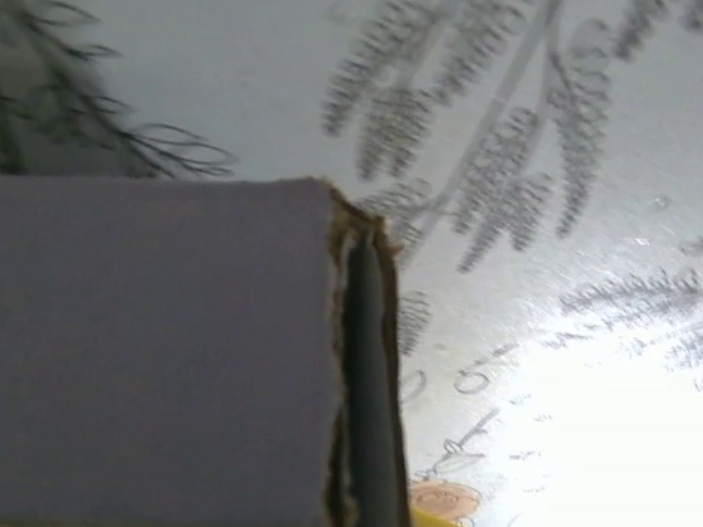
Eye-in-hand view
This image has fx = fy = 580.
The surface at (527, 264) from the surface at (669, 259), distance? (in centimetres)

2.0cm

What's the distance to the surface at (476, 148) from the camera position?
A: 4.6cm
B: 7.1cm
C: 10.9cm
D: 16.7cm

B

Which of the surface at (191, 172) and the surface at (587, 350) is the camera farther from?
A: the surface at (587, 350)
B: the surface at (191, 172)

A

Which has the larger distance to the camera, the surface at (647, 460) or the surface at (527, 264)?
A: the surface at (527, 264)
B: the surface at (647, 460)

B

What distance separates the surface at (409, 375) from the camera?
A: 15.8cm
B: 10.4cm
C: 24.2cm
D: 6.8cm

B

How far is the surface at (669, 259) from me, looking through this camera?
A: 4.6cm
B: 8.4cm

B

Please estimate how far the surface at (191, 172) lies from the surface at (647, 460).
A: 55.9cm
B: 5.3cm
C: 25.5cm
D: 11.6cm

D

